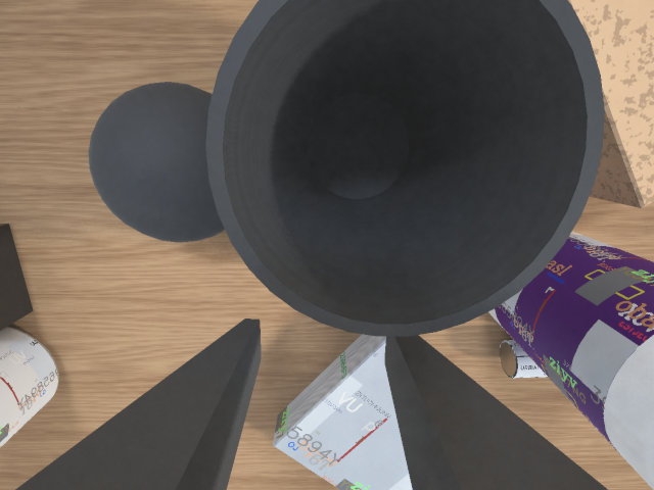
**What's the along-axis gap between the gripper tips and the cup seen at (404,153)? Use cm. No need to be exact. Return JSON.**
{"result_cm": 5}

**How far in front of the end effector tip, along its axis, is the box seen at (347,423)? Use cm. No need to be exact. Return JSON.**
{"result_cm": 3}

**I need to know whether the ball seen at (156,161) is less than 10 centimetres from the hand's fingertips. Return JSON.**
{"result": true}

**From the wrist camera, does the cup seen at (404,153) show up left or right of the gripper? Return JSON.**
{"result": "right"}

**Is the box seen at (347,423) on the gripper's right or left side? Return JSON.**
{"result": "right"}

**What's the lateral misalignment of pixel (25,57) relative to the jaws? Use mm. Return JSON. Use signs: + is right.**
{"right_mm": -123}

